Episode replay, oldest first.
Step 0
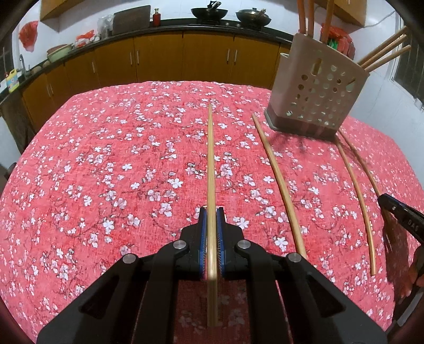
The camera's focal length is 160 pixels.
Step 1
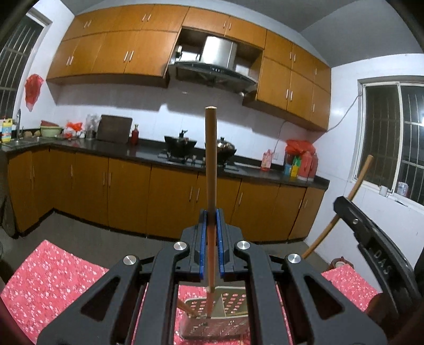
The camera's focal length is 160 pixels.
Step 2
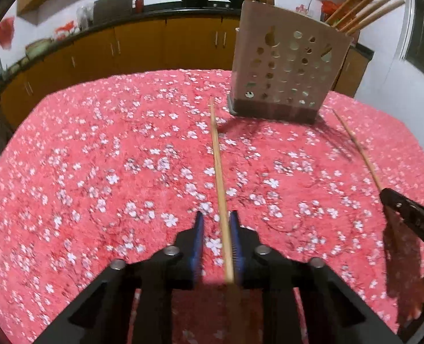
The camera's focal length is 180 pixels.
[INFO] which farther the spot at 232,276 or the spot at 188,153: spot at 188,153
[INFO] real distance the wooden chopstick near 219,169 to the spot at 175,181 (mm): 41
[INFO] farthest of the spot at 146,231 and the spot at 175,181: spot at 175,181
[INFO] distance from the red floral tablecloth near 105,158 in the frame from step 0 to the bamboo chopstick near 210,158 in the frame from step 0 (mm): 120
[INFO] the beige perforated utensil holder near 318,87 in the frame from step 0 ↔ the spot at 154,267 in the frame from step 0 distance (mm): 241
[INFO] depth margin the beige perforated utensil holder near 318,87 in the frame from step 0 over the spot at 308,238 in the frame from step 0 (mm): 37
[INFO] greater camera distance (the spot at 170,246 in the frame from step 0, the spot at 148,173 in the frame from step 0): spot at 148,173 in the frame from step 0
